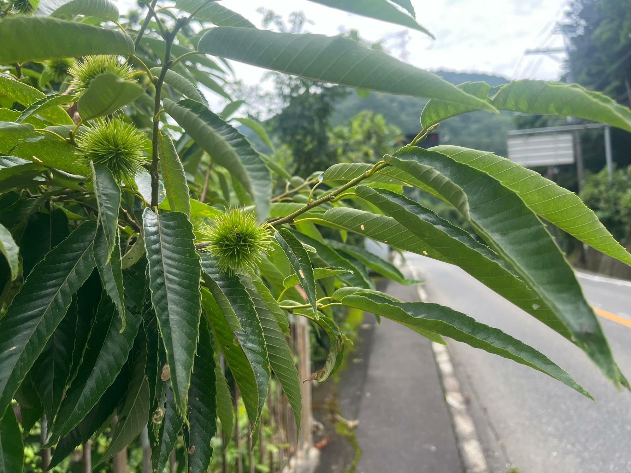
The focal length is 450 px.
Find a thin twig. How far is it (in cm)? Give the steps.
Position in the image: (328, 195)
Endpoints: (272, 225), (386, 163)
Span in the image = sqrt((386 - 272)^2 + (225 - 163)^2) = 130 px
Physical span ≈ 9.4 cm
Distance from the camera = focal length * physical span / span in the image = 450 * 9.4 / 130 = 32.5 cm
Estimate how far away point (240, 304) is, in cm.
28.9
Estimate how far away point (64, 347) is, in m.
0.290
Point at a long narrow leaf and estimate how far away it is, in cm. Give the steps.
Position in the image: (331, 61)
Endpoints: (202, 36), (492, 107)
Span in the image = sqrt((492 - 202)^2 + (107 - 36)^2) = 299 px
Physical span ≈ 14.9 cm
Distance from the camera = focal length * physical span / span in the image = 450 * 14.9 / 299 = 22.4 cm
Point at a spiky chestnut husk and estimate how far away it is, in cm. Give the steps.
Position in the image: (113, 147)
Endpoints: (80, 133), (147, 163)
Span in the image = sqrt((147 - 80)^2 + (163 - 133)^2) = 73 px
Physical span ≈ 4.7 cm
Distance from the camera = focal length * physical span / span in the image = 450 * 4.7 / 73 = 29.0 cm
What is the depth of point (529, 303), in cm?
24.1
